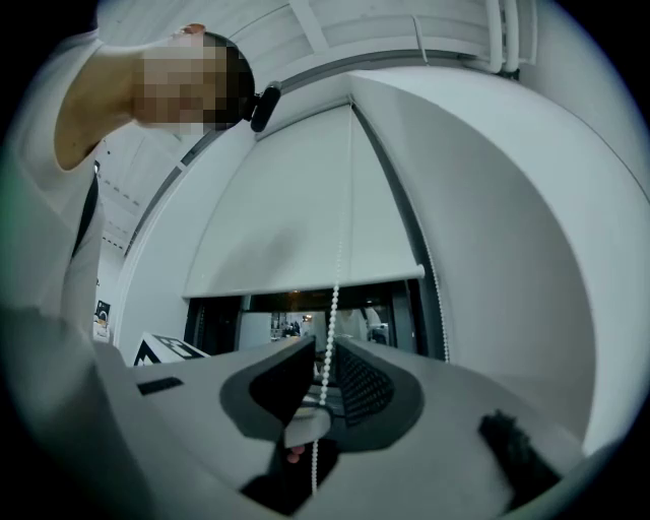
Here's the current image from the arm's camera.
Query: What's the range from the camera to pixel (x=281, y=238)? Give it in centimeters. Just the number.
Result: 37.3
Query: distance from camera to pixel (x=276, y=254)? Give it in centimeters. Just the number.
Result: 35.6
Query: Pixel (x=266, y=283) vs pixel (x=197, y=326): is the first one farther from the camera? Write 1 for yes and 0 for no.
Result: 0
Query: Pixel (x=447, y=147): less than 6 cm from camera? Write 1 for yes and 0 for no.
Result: 0
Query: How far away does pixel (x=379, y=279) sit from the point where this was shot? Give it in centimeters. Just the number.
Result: 25.6
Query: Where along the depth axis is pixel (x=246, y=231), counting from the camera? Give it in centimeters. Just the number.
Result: 44.5
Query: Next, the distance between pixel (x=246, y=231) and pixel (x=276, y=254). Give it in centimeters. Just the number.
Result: 17.8
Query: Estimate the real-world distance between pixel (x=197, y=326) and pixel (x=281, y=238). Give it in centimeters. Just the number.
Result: 49.1
